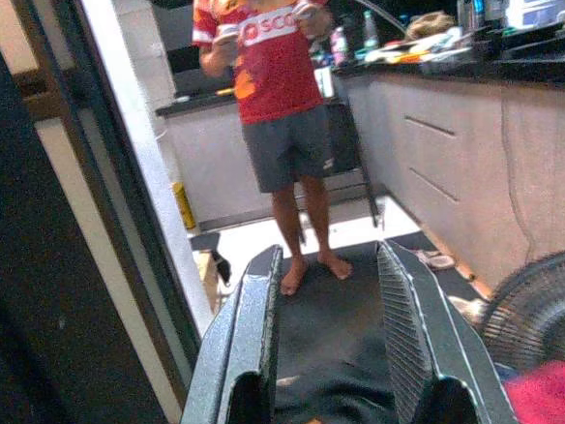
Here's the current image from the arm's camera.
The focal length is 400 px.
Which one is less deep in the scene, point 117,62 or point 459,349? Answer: point 459,349
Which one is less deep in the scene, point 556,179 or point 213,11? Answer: point 556,179
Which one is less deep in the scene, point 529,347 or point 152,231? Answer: point 529,347
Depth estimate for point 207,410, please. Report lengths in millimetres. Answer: 64
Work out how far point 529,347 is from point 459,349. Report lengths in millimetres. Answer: 586
